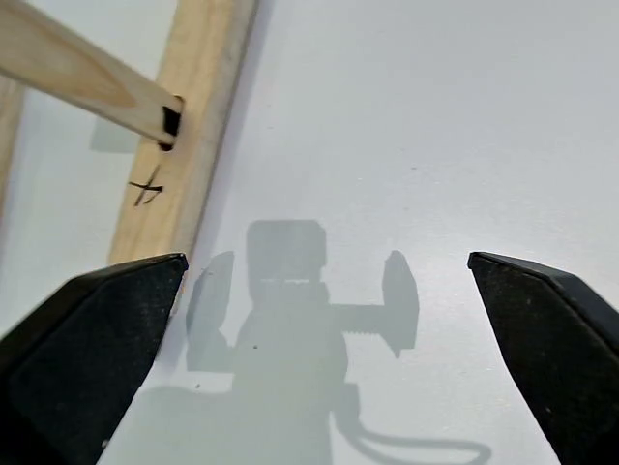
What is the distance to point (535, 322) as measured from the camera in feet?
0.230

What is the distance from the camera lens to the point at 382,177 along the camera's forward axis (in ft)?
0.540

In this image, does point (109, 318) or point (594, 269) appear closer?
point (109, 318)

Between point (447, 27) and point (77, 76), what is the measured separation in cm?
18.4

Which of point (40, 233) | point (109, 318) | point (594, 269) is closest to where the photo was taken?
point (109, 318)

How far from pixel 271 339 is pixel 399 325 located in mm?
72

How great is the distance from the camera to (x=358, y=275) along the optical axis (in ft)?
0.535

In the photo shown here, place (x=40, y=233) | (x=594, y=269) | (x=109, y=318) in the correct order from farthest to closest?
(x=40, y=233), (x=594, y=269), (x=109, y=318)

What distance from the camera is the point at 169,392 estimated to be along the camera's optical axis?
0.177 metres

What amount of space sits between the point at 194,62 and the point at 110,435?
0.177m

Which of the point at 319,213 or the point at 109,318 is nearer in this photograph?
the point at 109,318

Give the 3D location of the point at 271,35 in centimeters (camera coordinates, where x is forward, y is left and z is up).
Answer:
(18.0, 3.0, 12.9)

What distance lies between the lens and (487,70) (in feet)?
0.526

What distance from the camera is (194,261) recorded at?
0.584ft

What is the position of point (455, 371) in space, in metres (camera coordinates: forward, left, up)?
(0.152, -0.069, -0.064)

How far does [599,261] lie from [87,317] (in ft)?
0.677

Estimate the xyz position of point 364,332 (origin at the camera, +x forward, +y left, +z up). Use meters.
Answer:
(0.161, -0.024, -0.047)

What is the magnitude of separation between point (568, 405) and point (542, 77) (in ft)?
0.558

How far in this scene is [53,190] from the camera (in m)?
0.194

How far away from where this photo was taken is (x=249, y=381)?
170 millimetres

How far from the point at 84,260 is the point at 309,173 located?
0.504 feet

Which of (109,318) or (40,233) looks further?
(40,233)

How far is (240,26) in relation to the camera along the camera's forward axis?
17.1 centimetres
